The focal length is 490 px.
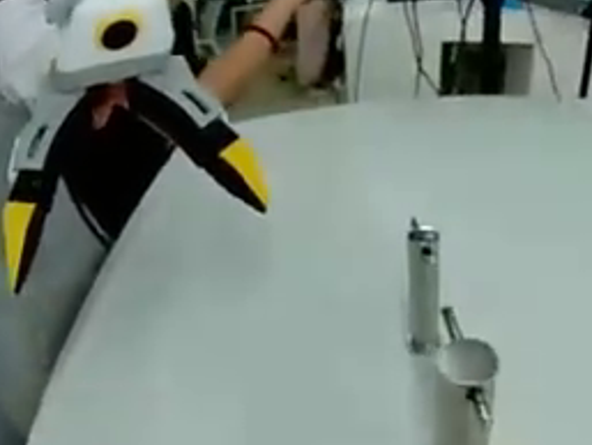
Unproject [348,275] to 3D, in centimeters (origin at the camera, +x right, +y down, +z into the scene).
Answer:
(3.3, 3.3, 29.8)

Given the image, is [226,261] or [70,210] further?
[70,210]

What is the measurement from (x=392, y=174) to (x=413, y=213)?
0.248ft

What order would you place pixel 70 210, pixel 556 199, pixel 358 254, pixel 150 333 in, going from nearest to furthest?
pixel 150 333 → pixel 358 254 → pixel 556 199 → pixel 70 210

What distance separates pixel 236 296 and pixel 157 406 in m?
0.09

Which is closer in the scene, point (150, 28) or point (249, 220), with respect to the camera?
point (150, 28)

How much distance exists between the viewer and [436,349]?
0.23 meters

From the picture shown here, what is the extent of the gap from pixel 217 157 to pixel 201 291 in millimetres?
84

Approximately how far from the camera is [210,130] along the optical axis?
31.1 centimetres

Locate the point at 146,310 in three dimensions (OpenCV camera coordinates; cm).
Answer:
(-10.1, 5.1, 31.2)

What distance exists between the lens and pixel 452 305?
25.6 cm

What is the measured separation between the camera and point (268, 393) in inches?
8.90

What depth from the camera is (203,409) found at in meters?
0.23

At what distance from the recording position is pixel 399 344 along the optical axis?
0.24m

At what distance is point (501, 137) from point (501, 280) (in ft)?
0.86

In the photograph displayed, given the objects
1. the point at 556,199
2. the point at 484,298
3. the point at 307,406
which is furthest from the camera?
the point at 556,199

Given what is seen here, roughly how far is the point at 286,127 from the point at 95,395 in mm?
409

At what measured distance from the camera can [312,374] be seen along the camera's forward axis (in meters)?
0.23

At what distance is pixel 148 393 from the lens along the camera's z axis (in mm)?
244

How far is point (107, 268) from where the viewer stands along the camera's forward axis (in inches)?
14.86

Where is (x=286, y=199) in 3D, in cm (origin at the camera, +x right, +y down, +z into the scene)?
(-0.8, -1.9, 41.2)

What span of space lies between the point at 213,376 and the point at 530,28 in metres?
2.18

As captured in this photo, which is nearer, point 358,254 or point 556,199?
point 358,254
